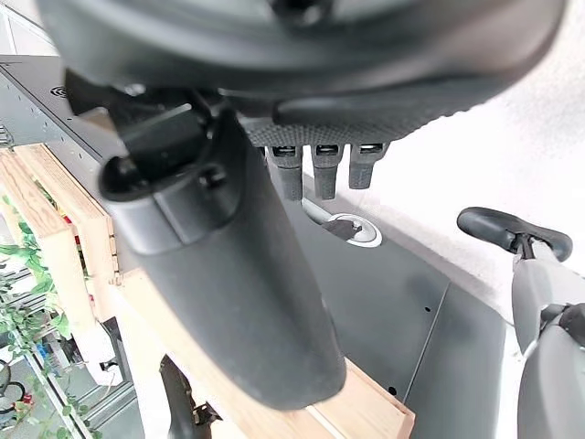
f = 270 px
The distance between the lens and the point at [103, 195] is 7.2 cm.
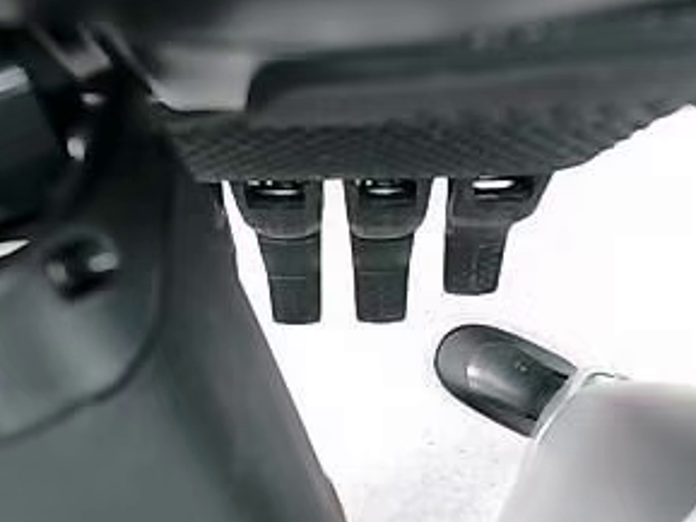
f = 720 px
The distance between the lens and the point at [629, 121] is 7.6 cm.
